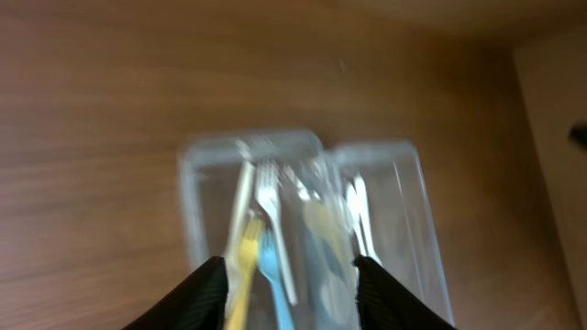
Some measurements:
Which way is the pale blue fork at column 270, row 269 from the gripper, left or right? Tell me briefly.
Looks like left.
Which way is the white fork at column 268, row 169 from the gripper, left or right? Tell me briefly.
Looks like left.
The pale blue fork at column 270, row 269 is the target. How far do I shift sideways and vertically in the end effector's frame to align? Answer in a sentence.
In the end effector's frame, pointing the fingers straight at the pale blue fork at column 270, row 269 calls for a shift of 2.8 cm left and 18.7 cm down.
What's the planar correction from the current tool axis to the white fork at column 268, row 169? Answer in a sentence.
The alignment correction needed for the white fork at column 268, row 169 in the gripper's frame is 3.2 cm left and 9.4 cm down.
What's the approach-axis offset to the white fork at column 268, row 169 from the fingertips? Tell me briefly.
Roughly 25.8 cm ahead of the tips.
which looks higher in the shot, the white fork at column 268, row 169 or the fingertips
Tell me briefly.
In the shot, the white fork at column 268, row 169 appears higher than the fingertips.
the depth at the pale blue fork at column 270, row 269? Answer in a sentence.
The camera is 34.5 cm from the pale blue fork at column 270, row 269.
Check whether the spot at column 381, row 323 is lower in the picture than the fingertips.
Yes.
